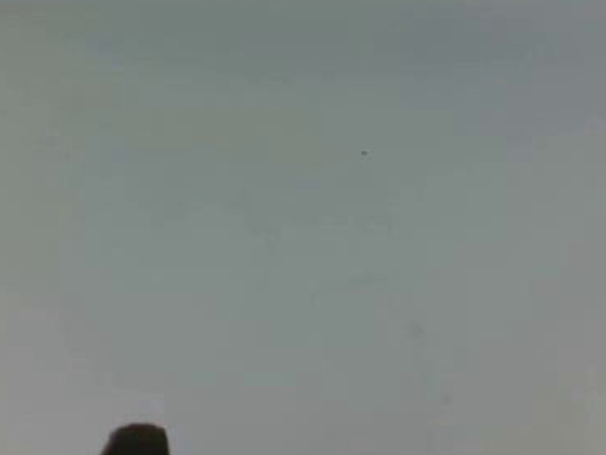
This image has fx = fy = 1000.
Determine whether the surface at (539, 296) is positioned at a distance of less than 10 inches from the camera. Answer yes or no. No
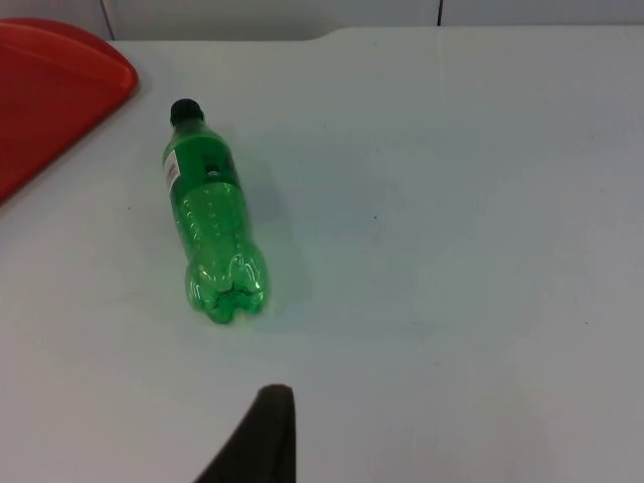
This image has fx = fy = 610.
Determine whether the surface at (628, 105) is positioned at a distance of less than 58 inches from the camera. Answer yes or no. Yes
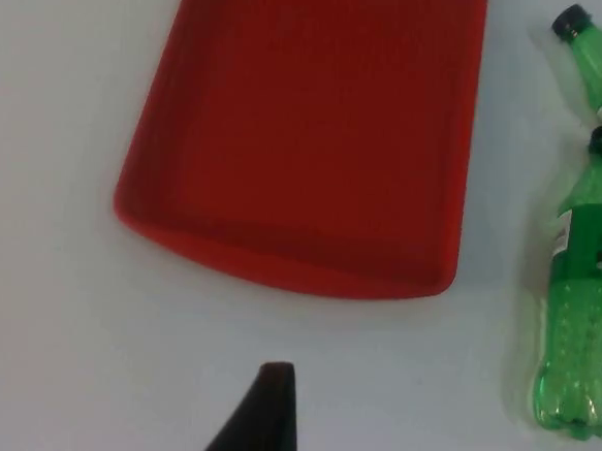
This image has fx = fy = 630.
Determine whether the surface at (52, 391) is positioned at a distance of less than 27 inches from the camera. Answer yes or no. Yes
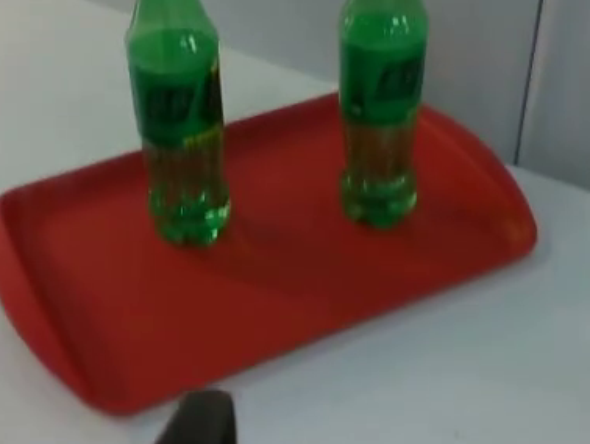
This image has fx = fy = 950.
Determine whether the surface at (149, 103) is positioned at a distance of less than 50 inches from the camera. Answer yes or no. Yes
